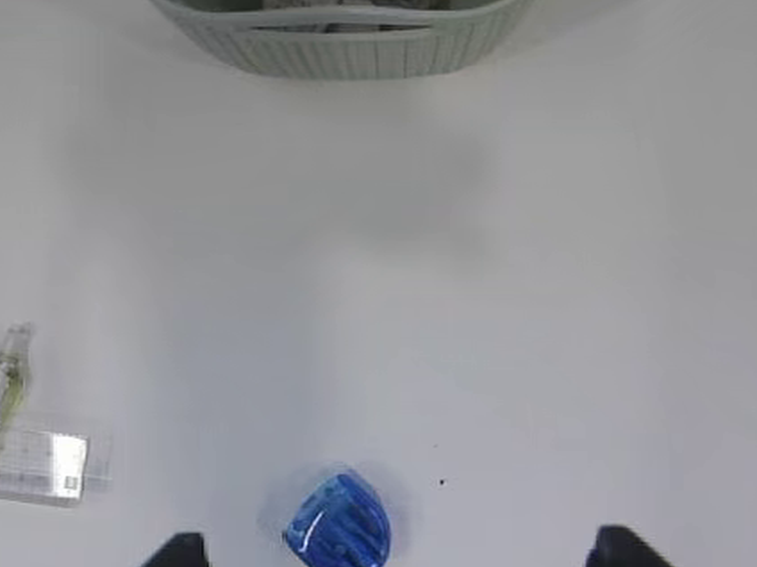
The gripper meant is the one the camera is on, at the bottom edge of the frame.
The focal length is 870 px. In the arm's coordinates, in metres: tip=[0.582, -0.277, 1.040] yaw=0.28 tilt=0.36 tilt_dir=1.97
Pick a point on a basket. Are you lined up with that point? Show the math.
Basket: at (284, 43)
Going straight down, the gripper lands at: (407, 392)
Gap right in the picture: about -0.041 m
Gap up in the picture: about 0.124 m
Picture right, in the arm's axes = (cos(yaw), sin(yaw)) = (cos(0.28), sin(0.28)) = (0.961, 0.276)
Picture up, in the arm's axes = (-sin(yaw), cos(yaw)) = (-0.276, 0.961)
Move = gap right * picture right + gap up * picture up = -0.041 * (0.961, 0.276) + 0.124 * (-0.276, 0.961) = (-0.074, 0.108) m
Target = tip + move = (0.582, -0.277) + (-0.074, 0.108) = (0.508, -0.169) m
Length of the move = sqrt((-0.074)^2 + 0.108^2) = 0.131 m
Lined up (within 0.02 m)? 0.131 >= 0.02, so no
